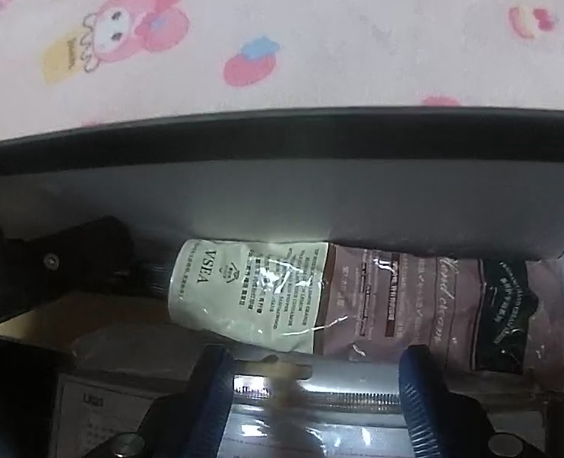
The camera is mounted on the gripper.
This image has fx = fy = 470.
> Looking at this photo, what's the depth of the black open box seen at (248,128)? (in centimetres) Format: JSON
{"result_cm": 9.9}
> Depth of point (25,446) from the viewer? (in centimetres) Format: JSON
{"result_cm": 15.3}
